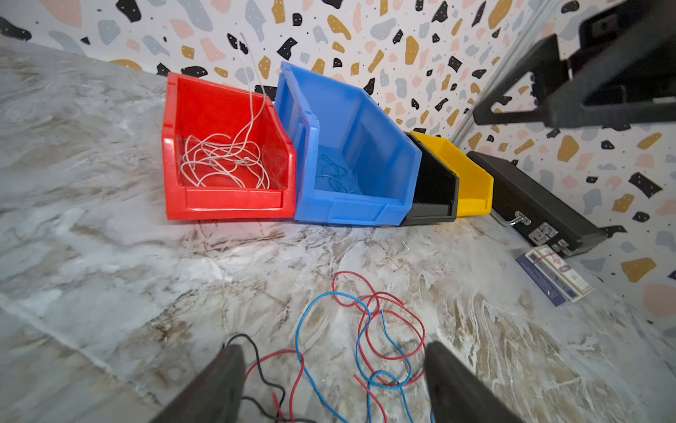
Q: Would the red bin located at <207, 108> appear on the left or right if this photo were shown unmirrored?
[A] right
[B] left
A: [B] left
Q: Starting from the centre of the picture, which direction leads toward the red bin located at <207, 108>, right or left?
[A] right
[B] left
A: [B] left
